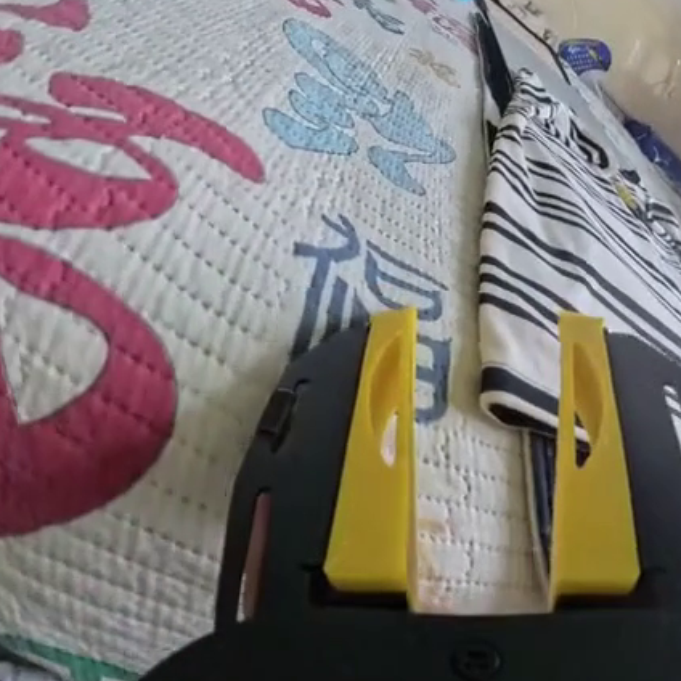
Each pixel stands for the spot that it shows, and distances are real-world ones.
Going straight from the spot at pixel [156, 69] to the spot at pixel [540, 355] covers 29.6 centimetres.
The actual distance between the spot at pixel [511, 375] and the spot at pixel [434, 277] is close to 8.7 centimetres.
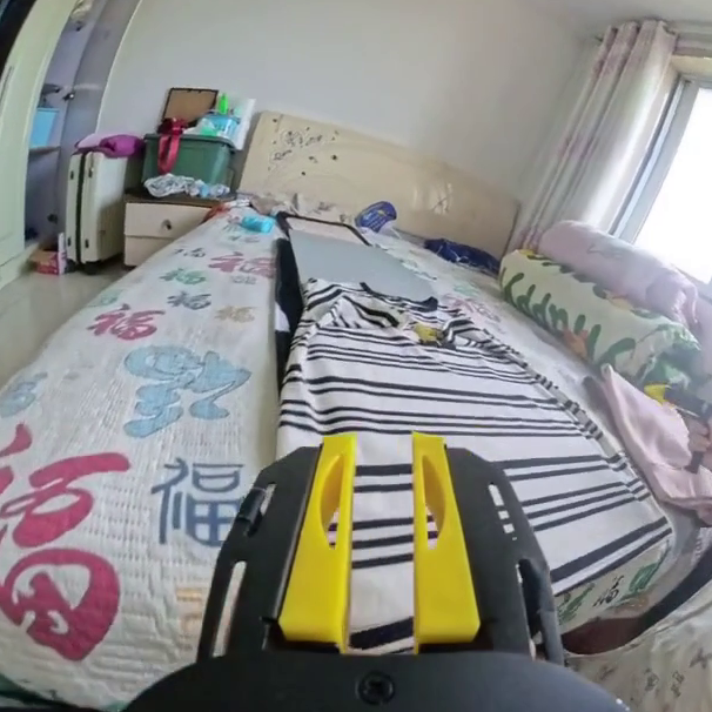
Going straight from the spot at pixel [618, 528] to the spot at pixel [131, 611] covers 72.0 centimetres.
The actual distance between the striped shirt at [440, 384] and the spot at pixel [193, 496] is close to 49.2 centimetres.
